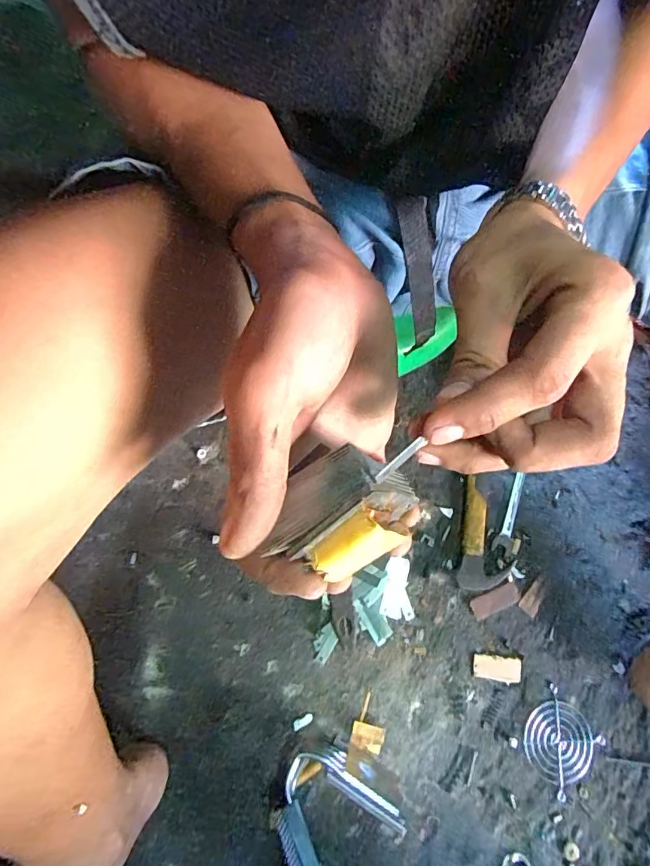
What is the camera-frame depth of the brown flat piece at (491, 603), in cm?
54.3
